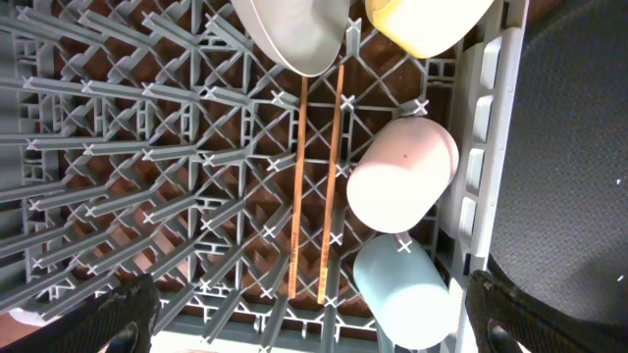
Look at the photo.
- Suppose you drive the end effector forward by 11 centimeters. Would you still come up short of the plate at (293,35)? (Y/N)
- Y
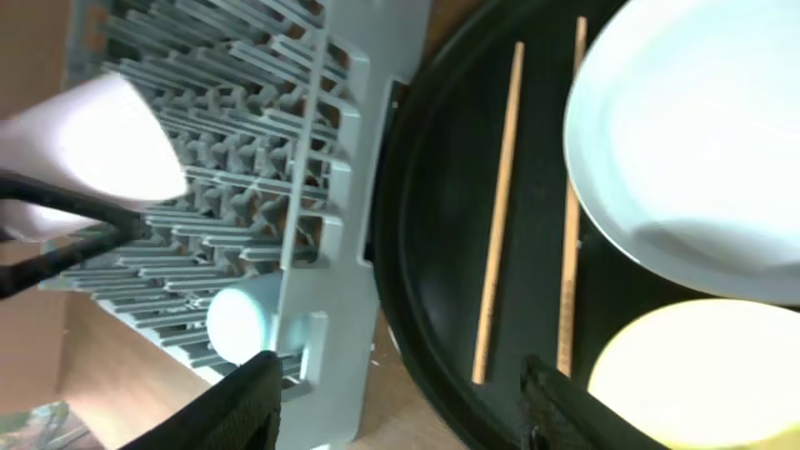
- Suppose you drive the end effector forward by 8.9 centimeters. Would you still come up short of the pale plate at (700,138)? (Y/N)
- Y
